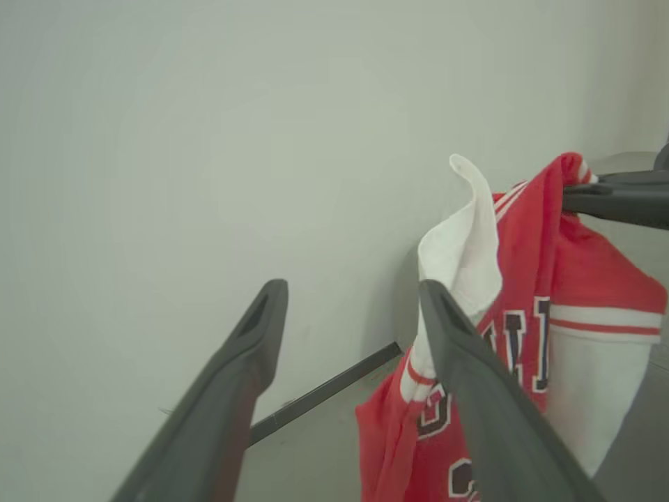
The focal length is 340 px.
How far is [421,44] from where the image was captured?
0.562 metres

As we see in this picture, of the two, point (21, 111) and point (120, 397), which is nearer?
point (21, 111)

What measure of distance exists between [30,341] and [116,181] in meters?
0.225

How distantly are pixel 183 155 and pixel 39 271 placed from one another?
21.3 cm

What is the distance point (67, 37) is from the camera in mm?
349

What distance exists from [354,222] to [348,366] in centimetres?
34.0

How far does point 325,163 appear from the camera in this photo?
0.553 m

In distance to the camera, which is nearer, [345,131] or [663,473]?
[663,473]

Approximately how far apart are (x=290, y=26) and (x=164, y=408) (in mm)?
600

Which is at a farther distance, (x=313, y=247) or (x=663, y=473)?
(x=313, y=247)

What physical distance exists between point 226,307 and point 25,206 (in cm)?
27.9

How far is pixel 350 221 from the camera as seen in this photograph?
2.048 feet

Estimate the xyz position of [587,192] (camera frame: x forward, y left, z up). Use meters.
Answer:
(0.157, -0.126, 0.029)

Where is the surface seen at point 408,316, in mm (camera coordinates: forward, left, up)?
(621, -138, -123)

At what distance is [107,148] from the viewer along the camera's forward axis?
0.403 metres

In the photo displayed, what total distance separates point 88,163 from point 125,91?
9.2 centimetres

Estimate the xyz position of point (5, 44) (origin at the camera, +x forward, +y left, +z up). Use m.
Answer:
(0.327, 0.321, 0.201)

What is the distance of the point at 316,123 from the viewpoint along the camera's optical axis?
1.712ft

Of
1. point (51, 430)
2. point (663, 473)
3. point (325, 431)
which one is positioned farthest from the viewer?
point (325, 431)

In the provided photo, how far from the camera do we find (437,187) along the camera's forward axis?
71.1 centimetres

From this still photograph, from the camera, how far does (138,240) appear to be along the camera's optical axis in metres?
0.455

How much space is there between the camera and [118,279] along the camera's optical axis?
1.505 feet

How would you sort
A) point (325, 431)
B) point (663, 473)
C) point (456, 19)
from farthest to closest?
1. point (325, 431)
2. point (456, 19)
3. point (663, 473)
